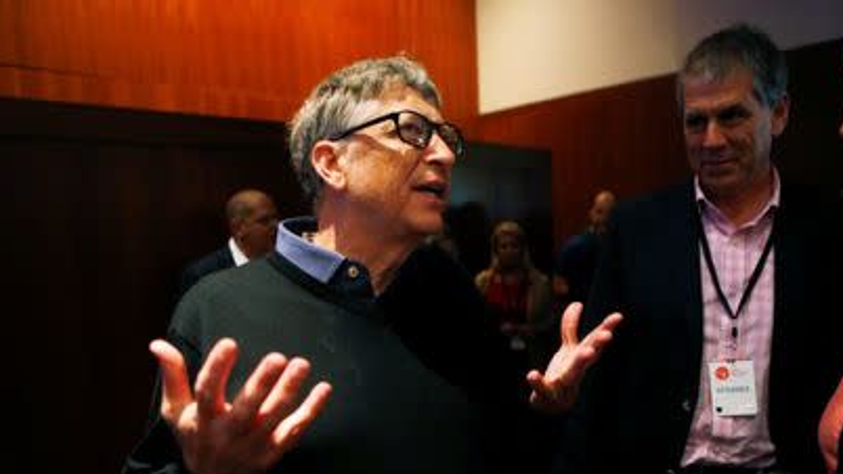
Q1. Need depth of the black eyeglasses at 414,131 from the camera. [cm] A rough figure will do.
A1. 141 centimetres

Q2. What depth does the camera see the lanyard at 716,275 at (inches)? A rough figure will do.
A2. 62 inches

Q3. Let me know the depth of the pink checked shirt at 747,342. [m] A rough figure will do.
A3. 1.56 metres

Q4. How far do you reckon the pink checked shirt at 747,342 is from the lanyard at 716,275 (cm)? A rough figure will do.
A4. 11 centimetres

